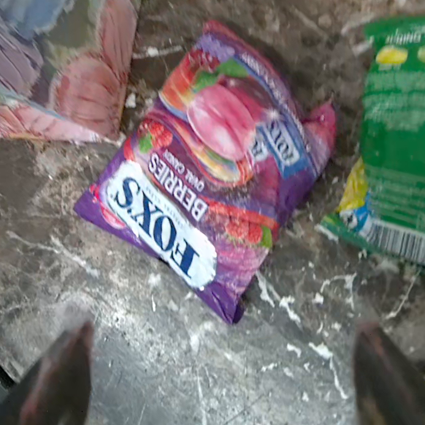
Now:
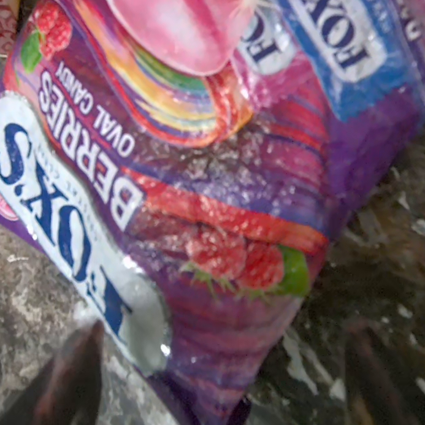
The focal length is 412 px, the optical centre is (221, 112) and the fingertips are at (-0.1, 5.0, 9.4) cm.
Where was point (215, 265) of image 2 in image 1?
[236, 233]
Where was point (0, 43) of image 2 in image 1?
[113, 135]
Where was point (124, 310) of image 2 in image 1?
[194, 255]
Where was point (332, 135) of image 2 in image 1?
[281, 184]
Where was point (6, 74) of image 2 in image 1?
[126, 153]
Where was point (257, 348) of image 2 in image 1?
[251, 268]
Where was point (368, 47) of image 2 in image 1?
[293, 153]
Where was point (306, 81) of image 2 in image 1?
[272, 164]
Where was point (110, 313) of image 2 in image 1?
[184, 261]
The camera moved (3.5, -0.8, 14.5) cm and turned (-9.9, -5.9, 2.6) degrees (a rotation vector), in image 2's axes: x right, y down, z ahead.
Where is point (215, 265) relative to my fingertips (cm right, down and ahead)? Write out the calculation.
Same point in image 1: (236, 233)
Lens distortion: small
Corrected for the turn = (236, 233) rotated by (9.9, 5.9, -2.6) degrees = (281, 158)
Disparity in y = 158 - 265 = -107 px
Pixels from centre = 158 - 112 = 46 px
Depth = (focal length · move down - pixels from centre · move ahead) / disparity = (412 · (-0.8) - 46 · 14.5) / (-107) = (-329.6 - 667) / (-107) = -996.6 / (-107) = 9.3 cm
Right of the camera ≈ -0.1 cm
Down from the camera ≈ 3.2 cm
From the fingertips = (right, down, depth) - fingertips = (-0.1, 3.2, 9.3) - (-0.1, 5.0, 9.4) = (0.0, -1.8, -0.1) cm
Between the fingers? maybe
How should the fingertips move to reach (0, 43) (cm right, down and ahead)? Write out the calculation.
Same point in image 1: (113, 135)
Lens distortion: small
Corrected for the turn = (113, 135) rotated by (9.9, 5.9, -2.6) degrees = (157, 68)
Disparity in x = 157 - 0 = 157 px
Pixels from centre = 157 - 221 = -64 px
Depth = (focal length · move right - pixels from centre · move ahead) / disparity = (412 · 3.5 - (-64) · 14.5) / 157 = (1442 - (-928)) / 157 = 2370 / 157 = 15.1 cm
Right of the camera = (x - centre x) · depth / focal length = (0 - 221) · 15.1 / 412 = -8.1 cm
Down from the camera = (y - centre y) · depth / focal length = (43 - 112) · 15.1 / 412 = -2.5 cm
From the fingertips = (right, down, depth) - fingertips = (-8.1, -2.5, 15.1) - (-0.1, 5.0, 9.4) = (-8.0, -7.5, 5.7) cm
Between the fingers? no
